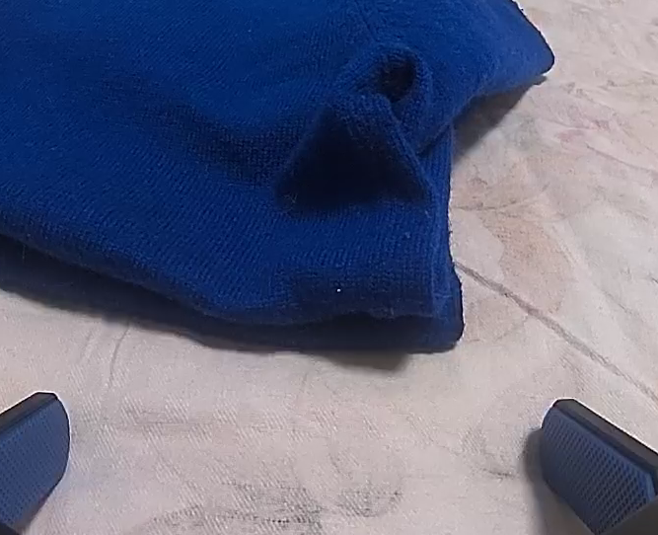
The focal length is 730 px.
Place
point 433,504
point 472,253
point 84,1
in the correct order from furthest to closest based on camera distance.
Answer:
point 84,1, point 472,253, point 433,504

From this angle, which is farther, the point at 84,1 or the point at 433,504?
the point at 84,1

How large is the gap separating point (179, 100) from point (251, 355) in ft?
0.266

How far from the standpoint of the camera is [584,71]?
28.9 cm

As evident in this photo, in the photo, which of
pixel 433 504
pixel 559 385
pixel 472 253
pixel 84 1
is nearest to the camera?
pixel 433 504

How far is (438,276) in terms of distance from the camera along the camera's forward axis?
15.6cm

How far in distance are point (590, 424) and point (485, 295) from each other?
0.070 metres

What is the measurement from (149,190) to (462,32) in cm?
10.2

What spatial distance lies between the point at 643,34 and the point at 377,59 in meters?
0.222

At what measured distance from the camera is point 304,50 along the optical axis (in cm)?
21.2

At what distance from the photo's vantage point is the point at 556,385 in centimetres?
15.9

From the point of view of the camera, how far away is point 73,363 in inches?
6.41

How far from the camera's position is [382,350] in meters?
0.169

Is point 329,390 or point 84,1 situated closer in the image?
point 329,390

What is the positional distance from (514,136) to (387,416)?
0.126 metres

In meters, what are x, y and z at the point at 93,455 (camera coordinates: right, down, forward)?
(-0.049, 0.039, 0.144)

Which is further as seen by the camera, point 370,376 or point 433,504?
point 370,376

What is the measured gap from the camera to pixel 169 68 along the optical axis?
0.211 m

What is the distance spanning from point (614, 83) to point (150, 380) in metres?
0.222

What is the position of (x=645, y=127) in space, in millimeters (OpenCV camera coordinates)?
(118, -51, 252)

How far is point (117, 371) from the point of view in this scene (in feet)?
0.531

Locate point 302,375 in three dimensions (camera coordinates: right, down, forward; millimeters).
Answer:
(-6, 24, 163)

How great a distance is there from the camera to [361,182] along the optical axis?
6.75 inches
